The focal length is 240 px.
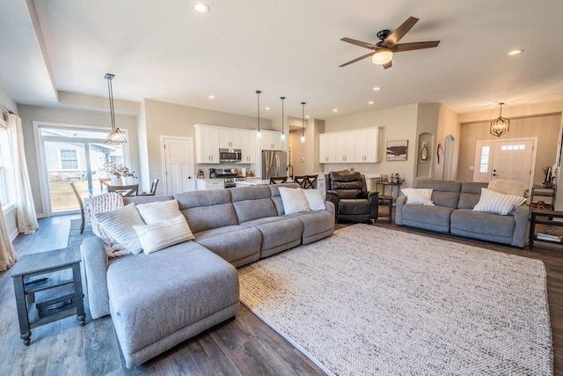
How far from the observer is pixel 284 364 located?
1.55 metres

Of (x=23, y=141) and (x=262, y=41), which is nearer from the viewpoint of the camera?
(x=262, y=41)

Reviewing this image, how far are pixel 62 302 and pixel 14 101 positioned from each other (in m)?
5.29

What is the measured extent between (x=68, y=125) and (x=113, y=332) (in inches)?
227

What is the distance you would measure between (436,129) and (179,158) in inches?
270

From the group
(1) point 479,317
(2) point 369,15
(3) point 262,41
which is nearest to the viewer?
(1) point 479,317

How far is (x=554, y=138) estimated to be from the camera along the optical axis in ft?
22.1

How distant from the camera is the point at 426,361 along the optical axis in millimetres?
1532

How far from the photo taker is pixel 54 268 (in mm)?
1752

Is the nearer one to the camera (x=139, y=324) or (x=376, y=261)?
(x=139, y=324)

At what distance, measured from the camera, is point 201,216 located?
3.04 m

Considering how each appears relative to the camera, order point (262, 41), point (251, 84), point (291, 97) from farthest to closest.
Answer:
point (291, 97) → point (251, 84) → point (262, 41)

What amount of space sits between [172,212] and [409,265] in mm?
2907

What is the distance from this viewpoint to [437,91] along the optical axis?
5207 mm

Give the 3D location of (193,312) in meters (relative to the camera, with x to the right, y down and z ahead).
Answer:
(-0.62, 0.88, 1.68)

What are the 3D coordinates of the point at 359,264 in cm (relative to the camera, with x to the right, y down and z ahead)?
(97, 96, 297)

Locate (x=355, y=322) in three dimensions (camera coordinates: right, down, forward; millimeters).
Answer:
(595, 1077, 1905)

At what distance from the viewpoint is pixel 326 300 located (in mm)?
2207

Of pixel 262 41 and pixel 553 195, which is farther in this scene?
pixel 553 195

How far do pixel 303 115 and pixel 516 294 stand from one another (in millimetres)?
6495

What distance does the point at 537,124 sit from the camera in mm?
6980

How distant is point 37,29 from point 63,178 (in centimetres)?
461

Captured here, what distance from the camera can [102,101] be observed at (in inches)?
214
